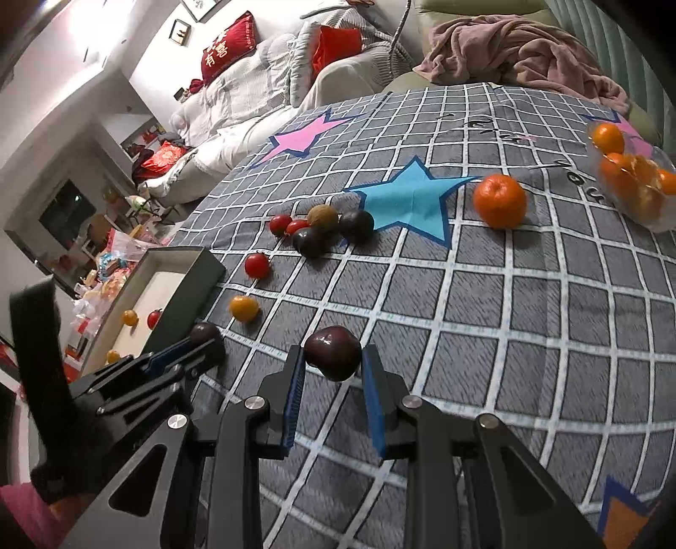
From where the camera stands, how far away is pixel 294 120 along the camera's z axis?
524 mm

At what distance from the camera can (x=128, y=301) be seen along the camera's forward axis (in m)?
0.32

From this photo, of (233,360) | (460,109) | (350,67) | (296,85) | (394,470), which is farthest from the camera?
(296,85)

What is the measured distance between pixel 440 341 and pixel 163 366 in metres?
0.20

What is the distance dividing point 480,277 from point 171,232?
8.837 ft

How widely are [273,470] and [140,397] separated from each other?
0.288ft

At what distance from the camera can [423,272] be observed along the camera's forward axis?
0.16 meters

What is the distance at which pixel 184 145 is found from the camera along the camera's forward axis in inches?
82.97

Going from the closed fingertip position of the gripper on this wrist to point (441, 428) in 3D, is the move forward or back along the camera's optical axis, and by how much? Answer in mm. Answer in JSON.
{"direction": "back", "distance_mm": 65}

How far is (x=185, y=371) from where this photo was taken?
141 millimetres

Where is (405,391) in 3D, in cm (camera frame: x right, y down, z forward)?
(2.7, 3.7, 8.7)

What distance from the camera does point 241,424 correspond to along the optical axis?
6.8 cm

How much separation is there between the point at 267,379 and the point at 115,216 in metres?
5.59

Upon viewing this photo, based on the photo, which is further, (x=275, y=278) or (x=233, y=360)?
(x=275, y=278)

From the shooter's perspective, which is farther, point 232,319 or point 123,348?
point 123,348

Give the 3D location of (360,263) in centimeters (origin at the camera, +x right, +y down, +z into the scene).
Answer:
(2.1, -1.8, 18.7)

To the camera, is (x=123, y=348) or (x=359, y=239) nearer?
(x=359, y=239)

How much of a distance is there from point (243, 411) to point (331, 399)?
0.07 meters

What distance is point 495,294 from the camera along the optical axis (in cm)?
13.0

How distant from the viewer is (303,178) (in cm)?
30.9

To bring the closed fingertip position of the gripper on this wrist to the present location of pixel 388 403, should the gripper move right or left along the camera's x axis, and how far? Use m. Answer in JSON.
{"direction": "right", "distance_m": 0.018}

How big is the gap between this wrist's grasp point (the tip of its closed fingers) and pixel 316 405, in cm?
3.3

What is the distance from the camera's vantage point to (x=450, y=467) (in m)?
0.05

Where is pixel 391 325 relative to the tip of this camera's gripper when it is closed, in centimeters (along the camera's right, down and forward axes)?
(3.4, -1.5, 2.0)

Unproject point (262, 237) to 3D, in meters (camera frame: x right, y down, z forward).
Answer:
(-0.072, -0.053, 0.262)

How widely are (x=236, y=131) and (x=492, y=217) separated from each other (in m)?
1.59

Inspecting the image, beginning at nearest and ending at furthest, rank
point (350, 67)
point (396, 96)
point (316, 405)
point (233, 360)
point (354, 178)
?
point (316, 405)
point (233, 360)
point (354, 178)
point (396, 96)
point (350, 67)
